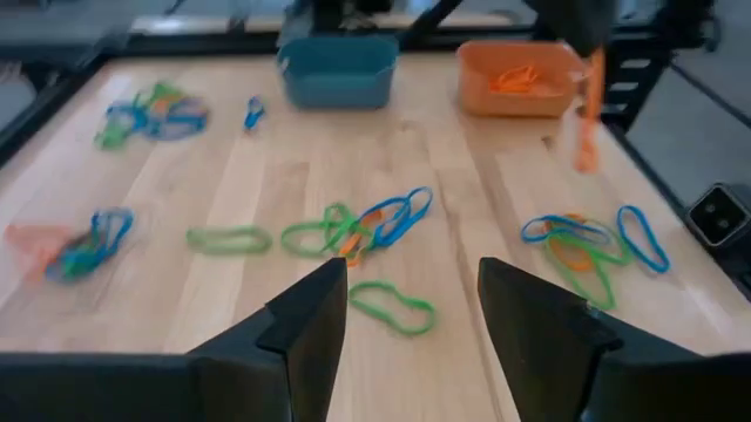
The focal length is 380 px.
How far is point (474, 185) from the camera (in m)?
0.406
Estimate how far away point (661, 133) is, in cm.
190.5
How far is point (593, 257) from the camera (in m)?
0.335
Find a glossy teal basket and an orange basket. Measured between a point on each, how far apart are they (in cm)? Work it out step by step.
Glossy teal basket: pixel (337, 68), depth ≈ 55.4 cm
Orange basket: pixel (491, 59), depth ≈ 52.8 cm
Gap across the image ≈ 21.7 cm
Depth gap = 55.4 - 52.8 = 2.6 cm
Straight-line distance = sqrt(gap across the image^2 + depth gap^2) = sqrt(21.7^2 + 2.6^2) = 21.9 cm
